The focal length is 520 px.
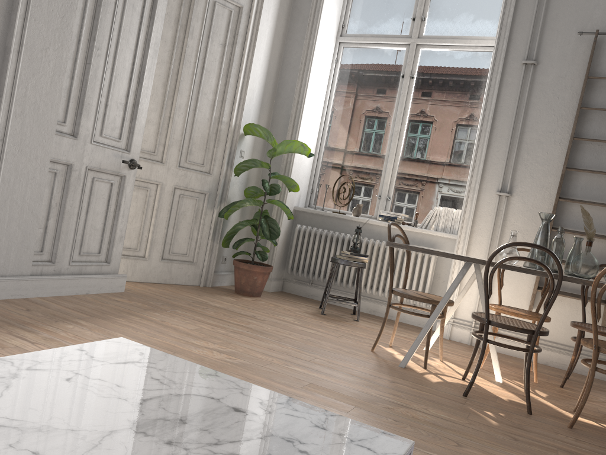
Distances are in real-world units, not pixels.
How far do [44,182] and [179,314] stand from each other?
123cm

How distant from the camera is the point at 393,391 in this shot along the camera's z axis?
2819 millimetres

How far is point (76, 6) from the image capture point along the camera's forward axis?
3.31 m

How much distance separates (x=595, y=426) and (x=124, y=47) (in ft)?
12.6

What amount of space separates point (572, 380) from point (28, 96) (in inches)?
166

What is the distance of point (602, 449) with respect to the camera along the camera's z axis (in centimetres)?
252

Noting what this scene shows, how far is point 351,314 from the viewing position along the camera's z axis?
16.6ft

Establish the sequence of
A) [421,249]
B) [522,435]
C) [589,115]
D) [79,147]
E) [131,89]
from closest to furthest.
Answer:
[522,435] < [421,249] < [79,147] < [131,89] < [589,115]

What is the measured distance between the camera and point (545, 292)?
399cm

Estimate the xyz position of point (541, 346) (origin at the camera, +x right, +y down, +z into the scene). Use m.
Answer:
(2.01, 0.96, 4.41)

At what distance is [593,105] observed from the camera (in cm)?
435

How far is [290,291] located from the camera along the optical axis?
5.71m

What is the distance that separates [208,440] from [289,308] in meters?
3.80

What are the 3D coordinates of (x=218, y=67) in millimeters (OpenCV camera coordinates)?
(-783, -1528, 4870)

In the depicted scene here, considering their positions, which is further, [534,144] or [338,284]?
[338,284]

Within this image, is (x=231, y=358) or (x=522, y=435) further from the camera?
(x=231, y=358)

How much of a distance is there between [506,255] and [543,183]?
145cm

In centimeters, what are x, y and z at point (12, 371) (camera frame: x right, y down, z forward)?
(-60, 29, 109)

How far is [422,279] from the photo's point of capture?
4952 millimetres

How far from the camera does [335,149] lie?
586cm

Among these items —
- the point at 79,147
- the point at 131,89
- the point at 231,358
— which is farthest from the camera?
the point at 131,89

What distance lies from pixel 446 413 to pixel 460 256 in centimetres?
93
